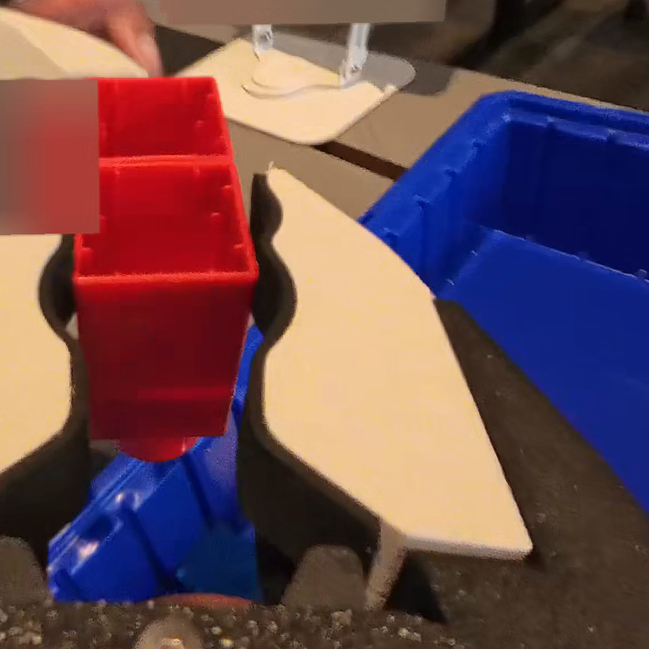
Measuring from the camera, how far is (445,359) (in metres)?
0.092

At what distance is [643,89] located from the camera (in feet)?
6.273

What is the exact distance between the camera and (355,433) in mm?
80

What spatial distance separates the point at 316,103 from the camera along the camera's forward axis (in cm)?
60.6

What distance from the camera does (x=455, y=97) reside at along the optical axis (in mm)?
601

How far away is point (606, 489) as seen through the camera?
82 millimetres

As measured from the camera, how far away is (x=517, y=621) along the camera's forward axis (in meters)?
0.069

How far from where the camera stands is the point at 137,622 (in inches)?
2.15
